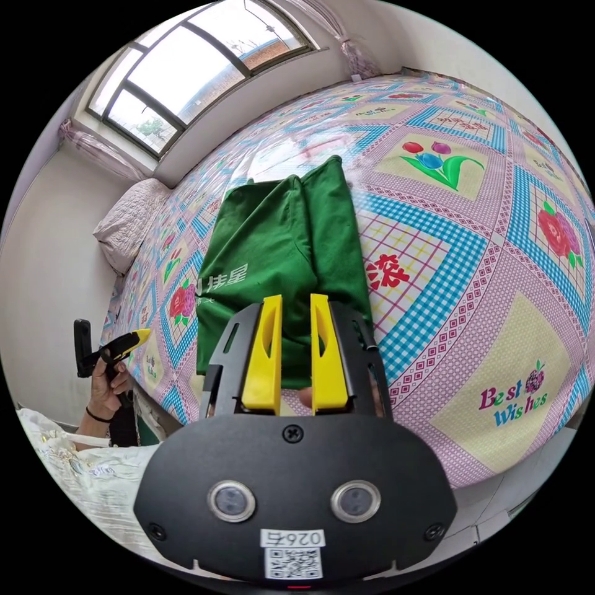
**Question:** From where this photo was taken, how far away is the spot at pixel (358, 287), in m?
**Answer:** Estimated at 0.202 metres.

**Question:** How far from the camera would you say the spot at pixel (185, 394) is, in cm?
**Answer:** The depth is 34.5 centimetres.

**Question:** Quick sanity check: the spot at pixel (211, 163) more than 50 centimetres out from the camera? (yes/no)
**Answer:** yes

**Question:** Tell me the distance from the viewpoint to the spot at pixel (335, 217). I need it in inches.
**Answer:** 9.8 inches, roughly.

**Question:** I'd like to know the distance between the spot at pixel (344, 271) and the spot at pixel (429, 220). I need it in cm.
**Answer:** Estimated: 15.6 centimetres.

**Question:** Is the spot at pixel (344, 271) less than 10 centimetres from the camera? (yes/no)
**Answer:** no

